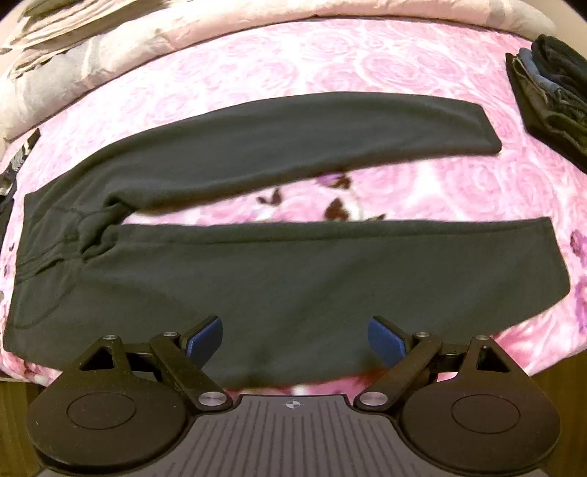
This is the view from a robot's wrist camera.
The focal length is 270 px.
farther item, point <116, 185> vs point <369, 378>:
point <116, 185>
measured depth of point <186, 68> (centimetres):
42.9
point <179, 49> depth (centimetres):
47.3
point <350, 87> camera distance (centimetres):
34.4
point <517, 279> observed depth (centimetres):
21.8
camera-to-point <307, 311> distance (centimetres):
24.3
